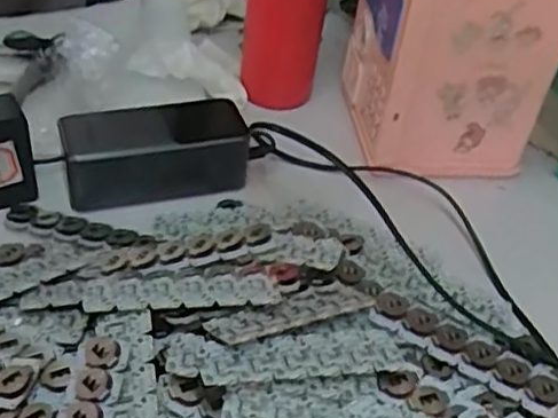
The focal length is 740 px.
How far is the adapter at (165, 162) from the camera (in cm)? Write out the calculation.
Endpoints: (64, 165), (249, 140)
Real span ~ 13.4 cm
Apparent span = sqrt((249 - 64)**2 + (165 - 140)**2) = 187 px
Distance = focal length * real span / apparent span = 740 * 13.4 / 187 = 53.0 cm
